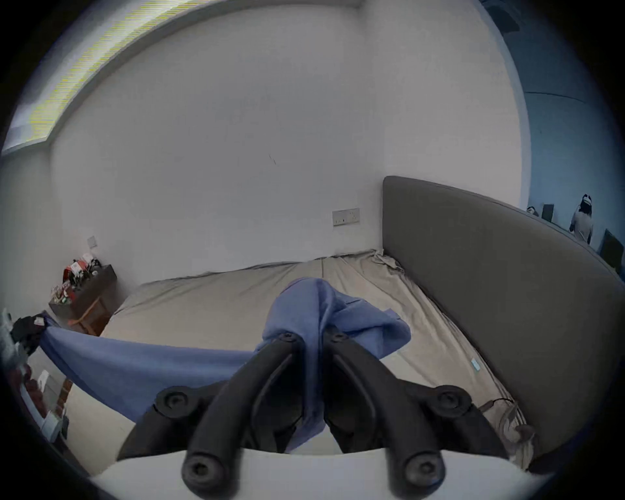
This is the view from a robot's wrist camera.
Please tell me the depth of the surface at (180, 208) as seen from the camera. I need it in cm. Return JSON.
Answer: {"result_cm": 94}
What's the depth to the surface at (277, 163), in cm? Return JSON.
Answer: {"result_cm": 94}
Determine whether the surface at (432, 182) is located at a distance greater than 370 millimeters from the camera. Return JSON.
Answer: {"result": true}
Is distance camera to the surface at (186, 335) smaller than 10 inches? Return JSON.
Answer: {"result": false}
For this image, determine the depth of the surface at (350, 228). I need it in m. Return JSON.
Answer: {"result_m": 1.17}
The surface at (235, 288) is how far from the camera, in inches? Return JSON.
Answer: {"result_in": 39}
